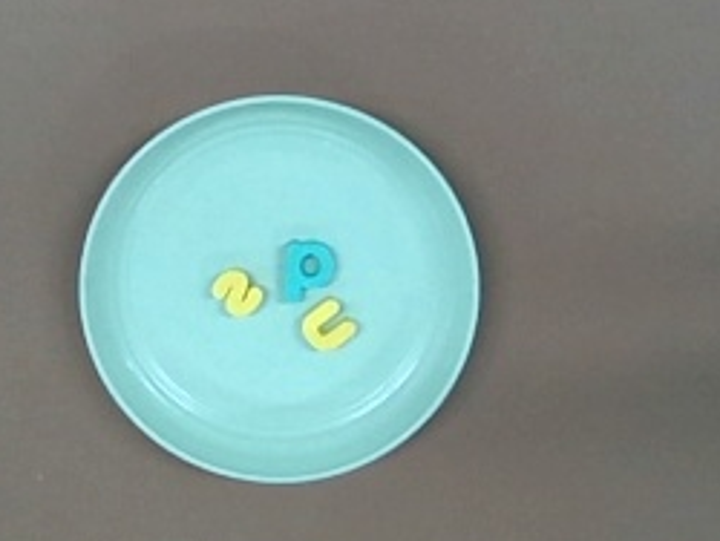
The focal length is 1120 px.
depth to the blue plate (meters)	0.563
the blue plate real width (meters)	0.199
